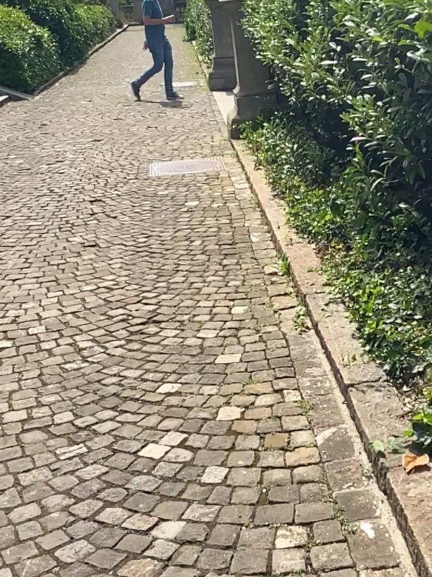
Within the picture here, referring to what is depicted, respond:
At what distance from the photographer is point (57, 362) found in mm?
3784

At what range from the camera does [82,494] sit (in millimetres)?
2760

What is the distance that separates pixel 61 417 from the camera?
10.7ft

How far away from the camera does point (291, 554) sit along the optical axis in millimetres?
2344

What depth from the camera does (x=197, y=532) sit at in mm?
2501

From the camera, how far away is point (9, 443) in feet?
10.2
